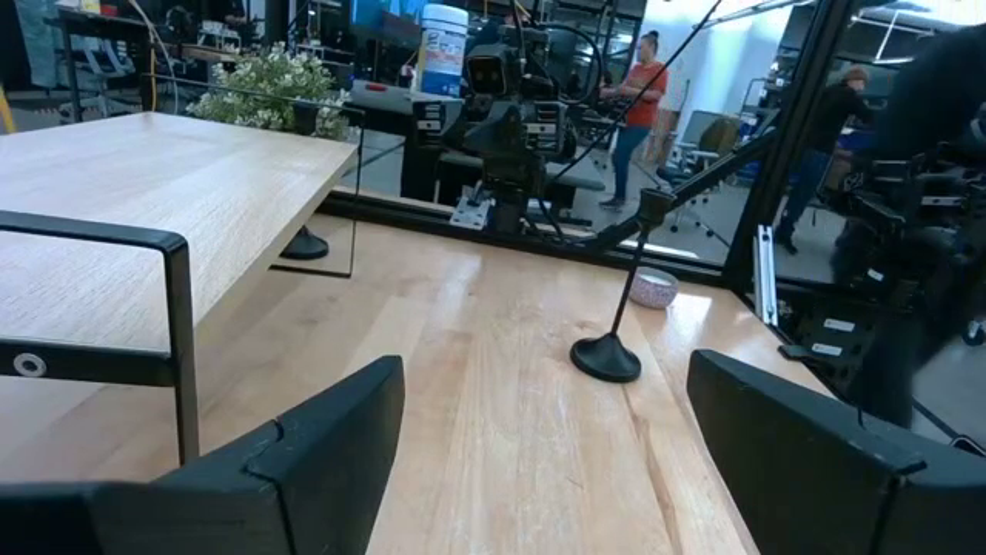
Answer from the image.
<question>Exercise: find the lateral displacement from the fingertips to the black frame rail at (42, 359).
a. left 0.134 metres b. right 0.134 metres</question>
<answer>a.</answer>
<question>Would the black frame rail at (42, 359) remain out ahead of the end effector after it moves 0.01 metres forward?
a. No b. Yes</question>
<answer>b.</answer>
